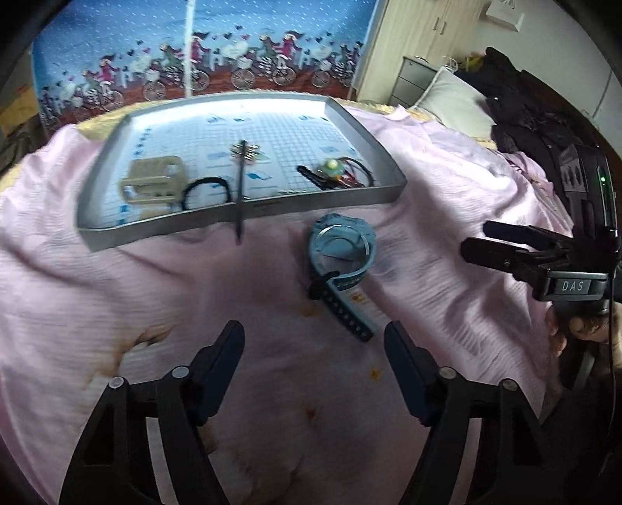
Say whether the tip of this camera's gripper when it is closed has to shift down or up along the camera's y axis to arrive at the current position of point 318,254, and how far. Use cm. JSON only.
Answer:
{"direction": "up", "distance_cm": 4.1}

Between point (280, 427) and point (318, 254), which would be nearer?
point (280, 427)

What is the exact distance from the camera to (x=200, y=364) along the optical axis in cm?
7.4

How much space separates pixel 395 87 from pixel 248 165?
1.270m

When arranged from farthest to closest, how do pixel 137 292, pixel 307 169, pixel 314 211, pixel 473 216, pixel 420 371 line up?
pixel 473 216 > pixel 307 169 > pixel 314 211 > pixel 137 292 > pixel 420 371

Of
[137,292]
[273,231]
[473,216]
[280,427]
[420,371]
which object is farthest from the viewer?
[473,216]

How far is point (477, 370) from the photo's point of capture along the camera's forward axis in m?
0.156

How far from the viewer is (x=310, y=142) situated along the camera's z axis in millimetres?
297

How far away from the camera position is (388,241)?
22.5 cm

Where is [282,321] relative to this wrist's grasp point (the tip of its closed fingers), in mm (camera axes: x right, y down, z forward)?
(-19, 5, 24)

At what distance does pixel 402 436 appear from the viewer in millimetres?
107

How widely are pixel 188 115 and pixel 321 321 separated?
0.356 meters

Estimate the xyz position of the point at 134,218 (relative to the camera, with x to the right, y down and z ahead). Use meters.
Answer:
(-0.172, -0.043, 0.182)

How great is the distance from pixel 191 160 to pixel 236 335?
228 mm

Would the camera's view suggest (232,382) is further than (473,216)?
No

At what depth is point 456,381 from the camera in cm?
6.4

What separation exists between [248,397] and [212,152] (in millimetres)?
260

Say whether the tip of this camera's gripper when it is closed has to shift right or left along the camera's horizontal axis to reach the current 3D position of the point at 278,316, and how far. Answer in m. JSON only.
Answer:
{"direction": "left", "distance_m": 0.023}

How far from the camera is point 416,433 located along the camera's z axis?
10.9 centimetres

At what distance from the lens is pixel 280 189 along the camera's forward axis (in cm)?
23.7

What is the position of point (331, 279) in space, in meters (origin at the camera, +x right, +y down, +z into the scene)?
(0.013, 0.012, 0.167)

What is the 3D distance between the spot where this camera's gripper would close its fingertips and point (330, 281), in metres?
0.044

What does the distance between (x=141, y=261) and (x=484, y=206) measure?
18.41 inches

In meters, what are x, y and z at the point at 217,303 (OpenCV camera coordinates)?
(-0.067, 0.030, 0.159)

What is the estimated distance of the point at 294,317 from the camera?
158 mm

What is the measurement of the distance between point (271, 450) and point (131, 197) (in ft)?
0.741
